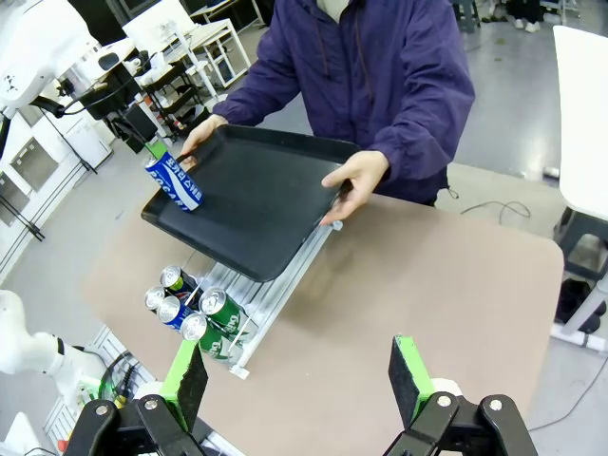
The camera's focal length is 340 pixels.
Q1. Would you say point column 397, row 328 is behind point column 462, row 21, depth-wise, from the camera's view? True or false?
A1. False

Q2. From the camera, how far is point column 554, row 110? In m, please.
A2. Around 1.88 m

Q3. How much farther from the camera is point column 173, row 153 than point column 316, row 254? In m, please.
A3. Around 2.16 m

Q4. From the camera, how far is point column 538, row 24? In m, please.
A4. Around 2.55 m

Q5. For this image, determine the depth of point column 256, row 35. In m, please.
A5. Around 4.25 m

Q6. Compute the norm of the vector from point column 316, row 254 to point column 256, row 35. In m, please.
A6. Around 4.61 m

